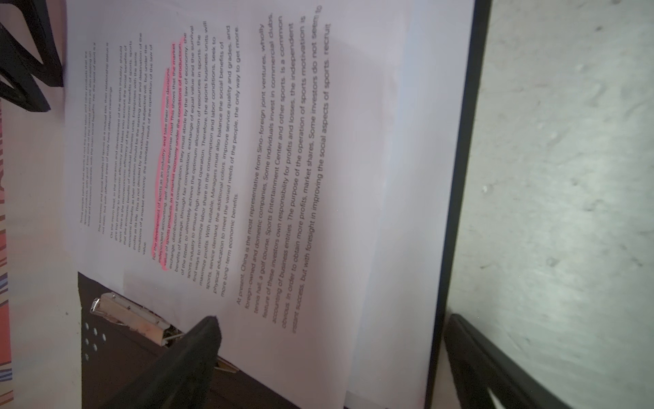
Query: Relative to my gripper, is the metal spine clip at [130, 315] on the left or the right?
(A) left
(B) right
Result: (A)
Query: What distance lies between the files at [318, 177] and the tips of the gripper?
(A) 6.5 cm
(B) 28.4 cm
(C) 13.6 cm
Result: (A)
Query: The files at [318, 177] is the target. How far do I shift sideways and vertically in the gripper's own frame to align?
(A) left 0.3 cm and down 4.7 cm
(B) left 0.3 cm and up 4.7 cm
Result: (B)
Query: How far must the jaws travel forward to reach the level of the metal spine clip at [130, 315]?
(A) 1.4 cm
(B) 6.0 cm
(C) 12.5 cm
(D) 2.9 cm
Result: (B)
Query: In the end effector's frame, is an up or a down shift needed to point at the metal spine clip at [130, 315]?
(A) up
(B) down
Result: (B)
